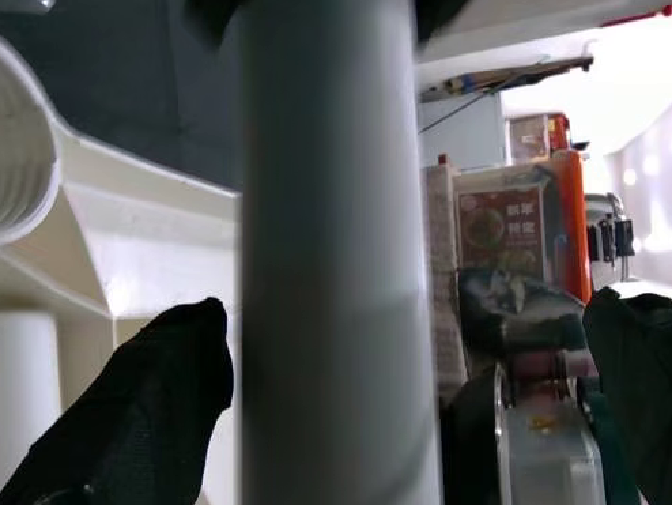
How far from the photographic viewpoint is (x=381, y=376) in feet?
0.265

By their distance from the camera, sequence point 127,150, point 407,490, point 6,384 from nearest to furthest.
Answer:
point 407,490, point 6,384, point 127,150

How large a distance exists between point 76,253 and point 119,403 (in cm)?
14.7

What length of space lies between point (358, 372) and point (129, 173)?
7.09 inches

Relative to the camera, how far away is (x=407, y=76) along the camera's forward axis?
0.095m

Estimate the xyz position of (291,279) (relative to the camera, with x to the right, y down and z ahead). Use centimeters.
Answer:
(-0.7, 0.4, 8.6)

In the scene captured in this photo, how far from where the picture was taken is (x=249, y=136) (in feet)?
0.307

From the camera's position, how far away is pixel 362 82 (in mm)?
89

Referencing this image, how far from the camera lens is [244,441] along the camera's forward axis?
82 mm

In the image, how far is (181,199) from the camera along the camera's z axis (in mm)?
261

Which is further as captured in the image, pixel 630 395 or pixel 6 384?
pixel 6 384

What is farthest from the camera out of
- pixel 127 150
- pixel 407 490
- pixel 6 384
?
pixel 127 150

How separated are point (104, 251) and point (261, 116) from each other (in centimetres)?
14.4

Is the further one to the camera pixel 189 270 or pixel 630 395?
pixel 189 270

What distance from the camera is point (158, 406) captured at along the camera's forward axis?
0.072 metres

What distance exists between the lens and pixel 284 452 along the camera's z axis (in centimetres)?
7.9

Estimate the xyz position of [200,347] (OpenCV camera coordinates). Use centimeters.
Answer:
(-2.1, 1.5, 8.6)

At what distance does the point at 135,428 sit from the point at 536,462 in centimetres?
89.6

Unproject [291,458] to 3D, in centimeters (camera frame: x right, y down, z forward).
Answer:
(-0.6, 2.9, 7.9)

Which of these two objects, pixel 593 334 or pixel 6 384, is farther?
pixel 6 384

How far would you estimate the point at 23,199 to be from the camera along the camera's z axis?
6.54 inches

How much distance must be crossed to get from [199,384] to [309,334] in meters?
0.019
